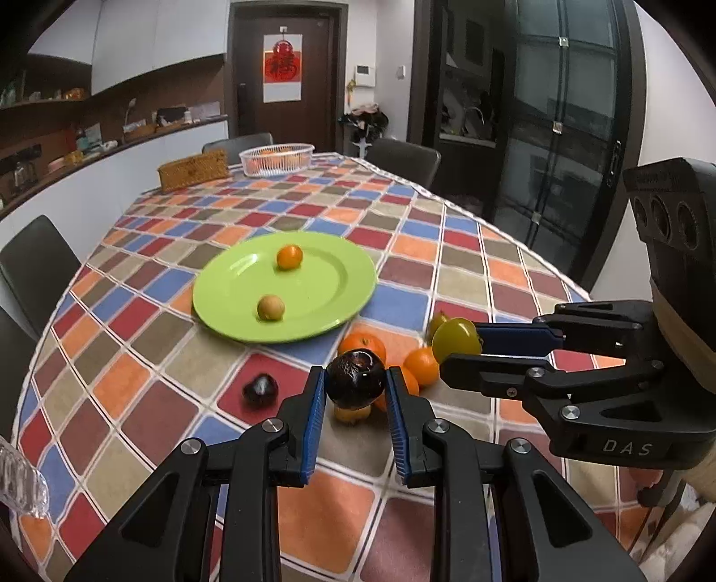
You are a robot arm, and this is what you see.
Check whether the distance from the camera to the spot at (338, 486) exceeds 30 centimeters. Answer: No
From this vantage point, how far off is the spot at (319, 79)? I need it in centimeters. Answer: Approx. 178.2 centimeters
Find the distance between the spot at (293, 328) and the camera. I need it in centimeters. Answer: Approx. 24.9 centimeters
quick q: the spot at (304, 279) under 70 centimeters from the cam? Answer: Yes
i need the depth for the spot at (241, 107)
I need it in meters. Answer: Approx. 1.684 meters
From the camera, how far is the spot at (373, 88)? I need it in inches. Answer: Approx. 72.7 inches
